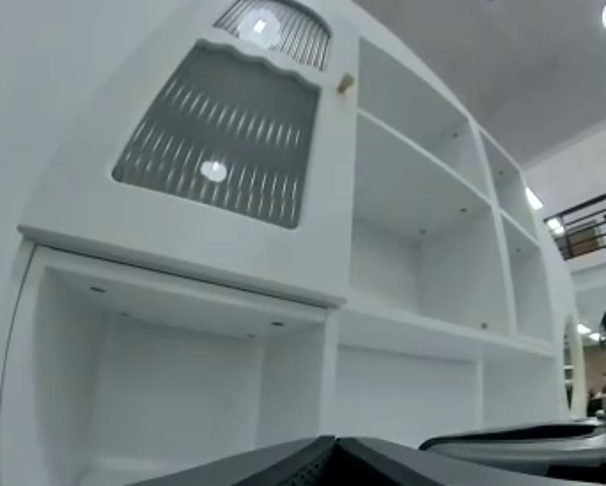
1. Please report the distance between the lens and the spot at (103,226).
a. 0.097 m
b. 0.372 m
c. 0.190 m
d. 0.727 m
c. 0.190 m
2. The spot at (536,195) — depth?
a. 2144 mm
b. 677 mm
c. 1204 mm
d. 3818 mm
d. 3818 mm
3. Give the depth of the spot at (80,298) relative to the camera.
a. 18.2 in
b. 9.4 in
b. 9.4 in
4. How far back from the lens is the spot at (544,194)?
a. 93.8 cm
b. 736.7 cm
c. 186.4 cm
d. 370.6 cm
d. 370.6 cm
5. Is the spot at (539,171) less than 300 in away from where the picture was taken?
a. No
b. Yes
b. Yes
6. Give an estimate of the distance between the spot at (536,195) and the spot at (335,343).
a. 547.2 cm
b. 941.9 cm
a. 547.2 cm
